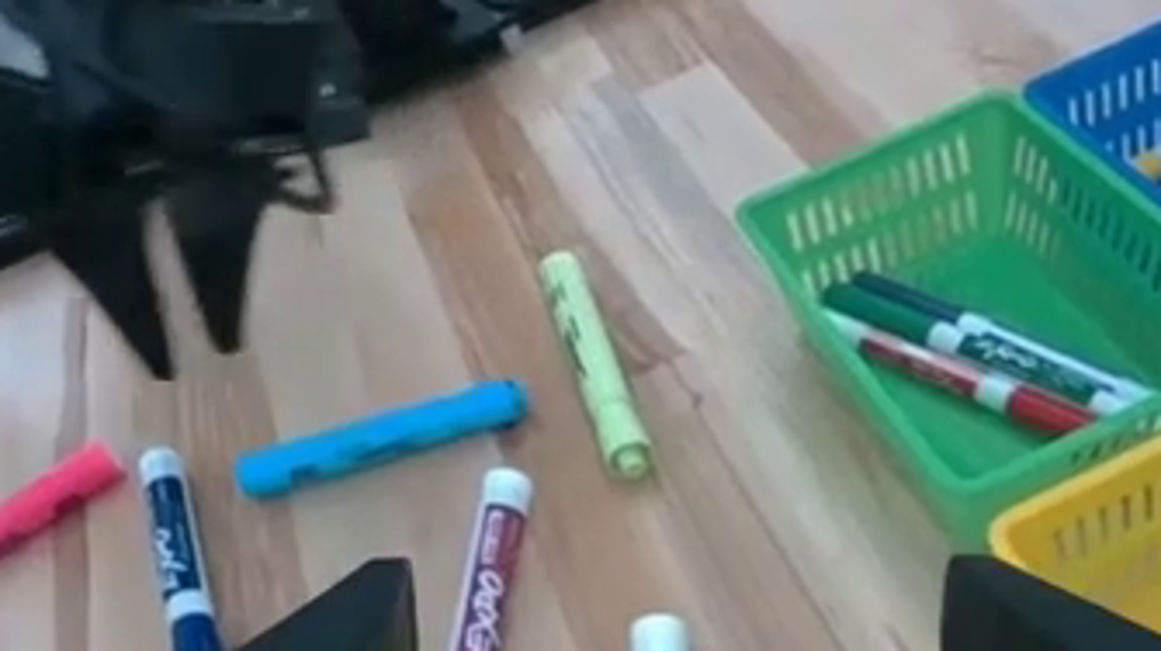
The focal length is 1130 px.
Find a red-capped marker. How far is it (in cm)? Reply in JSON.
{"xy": [504, 510], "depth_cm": 40.3}
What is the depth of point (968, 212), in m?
0.433
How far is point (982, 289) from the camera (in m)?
0.426
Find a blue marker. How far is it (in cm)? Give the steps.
Position in the image: (403, 431)
Edge pixels: (241, 480), (523, 396)
Apparent span = √((523 - 241)² + (480 - 396)²) = 294 px
Physical span ≈ 11.9 cm
Depth = focal length · physical span / apparent span = 1130 · 11.9 / 294 = 45.7 cm
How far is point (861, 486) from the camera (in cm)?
38.5
